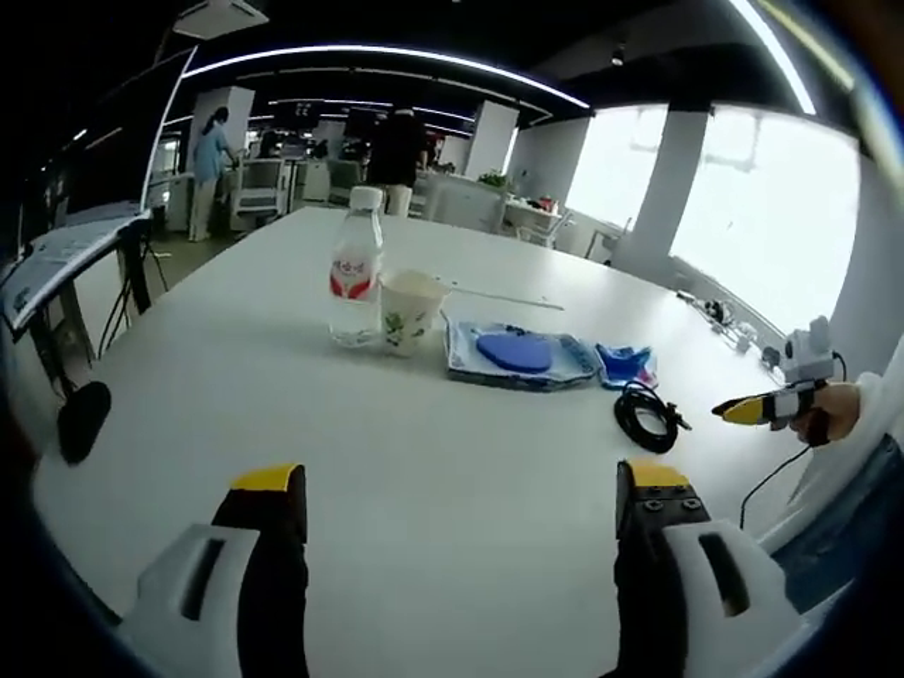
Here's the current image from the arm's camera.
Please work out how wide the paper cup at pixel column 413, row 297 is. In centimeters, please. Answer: 6.0 centimeters
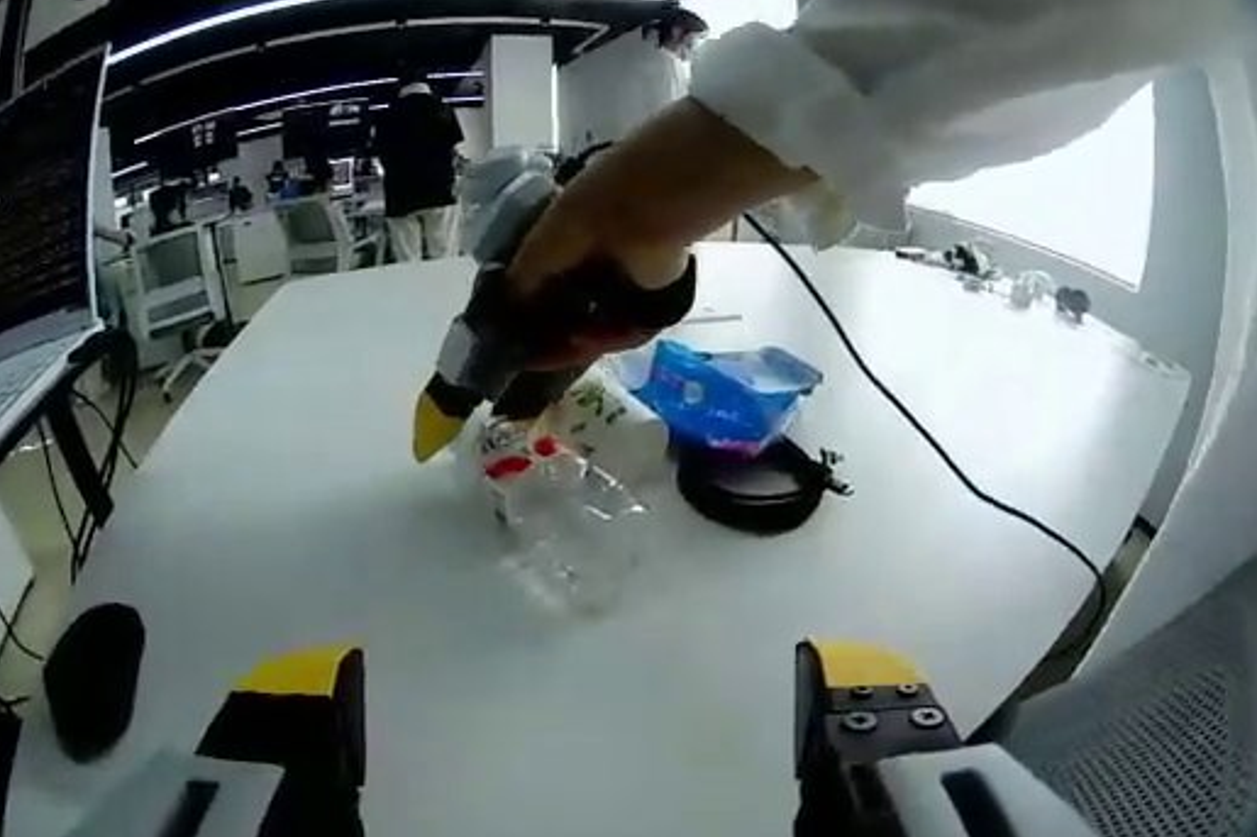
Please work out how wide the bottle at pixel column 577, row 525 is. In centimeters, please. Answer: 9.6 centimeters
